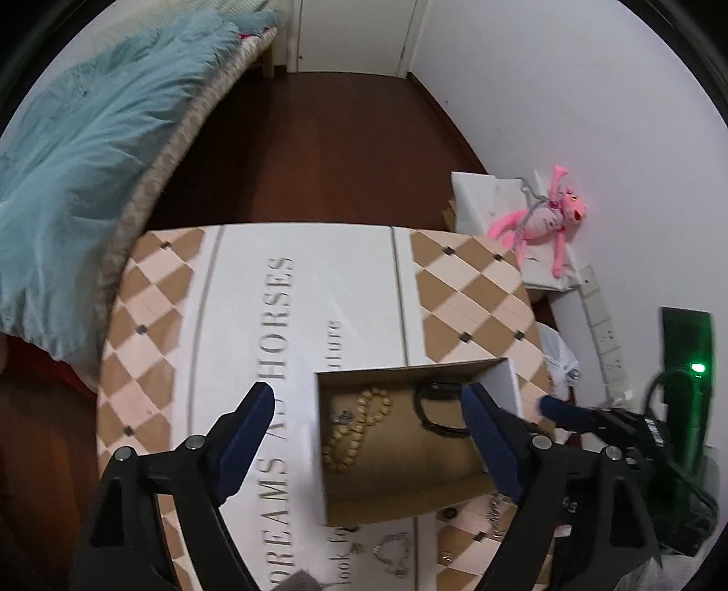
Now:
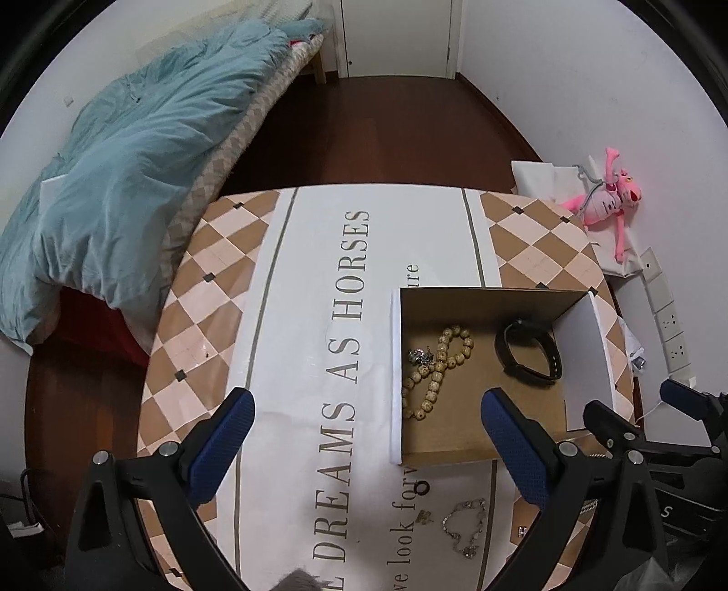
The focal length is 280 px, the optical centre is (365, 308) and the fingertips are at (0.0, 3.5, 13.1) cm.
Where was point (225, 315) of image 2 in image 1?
[160, 372]
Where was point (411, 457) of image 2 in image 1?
[337, 508]
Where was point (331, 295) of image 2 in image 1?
[256, 354]
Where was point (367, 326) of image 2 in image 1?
[292, 387]
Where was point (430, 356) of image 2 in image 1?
[351, 416]
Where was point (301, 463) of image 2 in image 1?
[245, 510]
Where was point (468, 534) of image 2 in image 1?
[397, 559]
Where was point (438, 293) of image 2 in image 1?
[354, 374]
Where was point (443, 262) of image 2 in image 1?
[366, 315]
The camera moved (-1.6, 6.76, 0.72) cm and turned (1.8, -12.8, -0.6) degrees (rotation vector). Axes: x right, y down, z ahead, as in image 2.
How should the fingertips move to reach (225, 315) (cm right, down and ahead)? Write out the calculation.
In image 1: (160, 372)
Lens distortion: too large to triangulate
Depth ≈ 26.9 cm
Right of the camera ≈ -14.7 cm
Down from the camera ≈ 0.7 cm
From the fingertips = (right, down, depth) - fingertips = (-14.7, 0.7, 26.9) - (0.0, 3.5, 13.1) = (-14.7, -2.8, 13.8) cm
Between the fingers? no
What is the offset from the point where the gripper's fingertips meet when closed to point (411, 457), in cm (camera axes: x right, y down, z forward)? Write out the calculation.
In image 1: (337, 508)
Lens distortion: too large to triangulate
Depth ≈ 18.1 cm
Right of the camera ≈ 3.4 cm
Down from the camera ≈ 10.8 cm
From the fingertips = (right, down, depth) - fingertips = (3.4, 10.8, 18.1) - (0.0, 3.5, 13.1) = (3.4, 7.3, 5.0) cm
Between the fingers? no
